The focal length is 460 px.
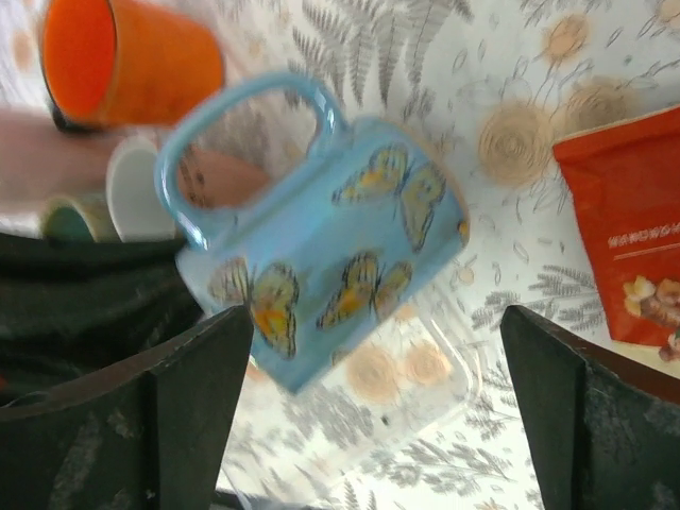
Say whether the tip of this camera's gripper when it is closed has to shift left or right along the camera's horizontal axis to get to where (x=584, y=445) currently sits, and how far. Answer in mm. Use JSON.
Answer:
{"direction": "right", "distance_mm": 38}

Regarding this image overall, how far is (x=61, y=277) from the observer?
182mm

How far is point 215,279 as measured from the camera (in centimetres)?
18.2

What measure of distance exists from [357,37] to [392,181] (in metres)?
0.143

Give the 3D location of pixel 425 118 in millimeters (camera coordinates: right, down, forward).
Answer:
(51, -80, 267)

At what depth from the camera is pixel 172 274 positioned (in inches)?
8.25

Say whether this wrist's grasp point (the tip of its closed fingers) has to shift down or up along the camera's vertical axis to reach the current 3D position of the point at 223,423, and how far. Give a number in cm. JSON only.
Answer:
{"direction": "down", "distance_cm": 2.6}

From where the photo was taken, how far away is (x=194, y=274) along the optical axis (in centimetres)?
18.6

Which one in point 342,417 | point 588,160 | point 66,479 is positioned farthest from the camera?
point 342,417

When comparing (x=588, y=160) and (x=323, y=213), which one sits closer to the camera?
(x=323, y=213)

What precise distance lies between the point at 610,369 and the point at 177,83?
1.041ft

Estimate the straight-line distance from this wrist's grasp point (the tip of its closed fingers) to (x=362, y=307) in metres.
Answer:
0.044

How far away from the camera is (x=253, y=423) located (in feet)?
1.257

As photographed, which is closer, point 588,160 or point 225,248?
point 225,248

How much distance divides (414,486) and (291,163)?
236 millimetres

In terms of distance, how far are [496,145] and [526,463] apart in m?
0.184

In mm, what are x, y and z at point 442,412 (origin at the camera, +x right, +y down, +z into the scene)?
(65, 99, 283)

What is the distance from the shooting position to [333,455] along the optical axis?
33.9 cm

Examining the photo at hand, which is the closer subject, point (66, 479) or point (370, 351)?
point (66, 479)

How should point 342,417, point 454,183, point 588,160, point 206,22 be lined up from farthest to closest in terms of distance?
point 206,22, point 342,417, point 454,183, point 588,160

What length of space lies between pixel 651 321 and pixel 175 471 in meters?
0.195

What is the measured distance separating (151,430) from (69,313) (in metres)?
0.100

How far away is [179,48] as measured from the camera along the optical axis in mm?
316

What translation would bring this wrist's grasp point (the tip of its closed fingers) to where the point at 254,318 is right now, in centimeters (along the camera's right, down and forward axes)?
(-4.4, 0.4, 3.0)

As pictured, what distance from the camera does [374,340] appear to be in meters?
0.306

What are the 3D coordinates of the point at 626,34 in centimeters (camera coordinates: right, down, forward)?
(13.5, -10.4, 20.5)

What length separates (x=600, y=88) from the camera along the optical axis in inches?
8.42
